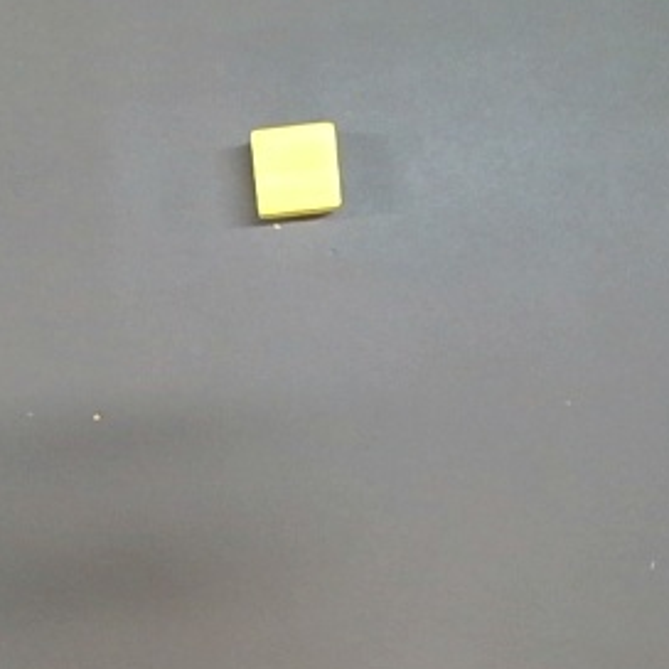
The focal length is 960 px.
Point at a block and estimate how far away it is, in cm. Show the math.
Location: (296, 170)
Edge pixels: (291, 127), (301, 217)
Span in pixels = sqrt((301 - 291)**2 + (217 - 127)**2) = 91 px
True span ~ 5.2 cm
Distance from the camera = focal length * true span / span in pixels = 960 * 5.2 / 91 = 54.9 cm
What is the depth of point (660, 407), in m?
0.63
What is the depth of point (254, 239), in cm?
61.4
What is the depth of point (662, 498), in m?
0.64
